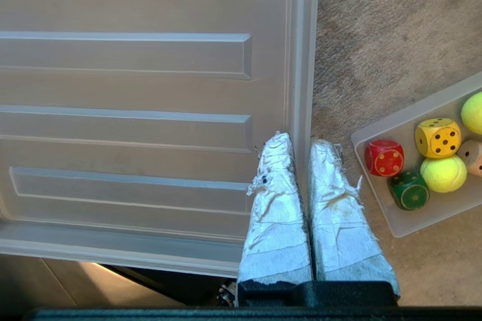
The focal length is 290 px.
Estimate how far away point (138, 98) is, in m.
0.247
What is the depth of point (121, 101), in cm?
25.0
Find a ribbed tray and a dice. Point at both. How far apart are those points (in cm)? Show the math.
Ribbed tray: at (122, 134), depth ~ 26.1 cm
Dice: at (437, 137), depth ~ 42.0 cm
Offset in the image plane ~ 37.9 cm
Depth offset = 42.0 - 26.1 = 15.9 cm
Straight-line distance = sqrt(offset in the image plane**2 + depth offset**2) = sqrt(37.9**2 + 15.9**2) = 41.1 cm
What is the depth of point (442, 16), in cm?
41.4
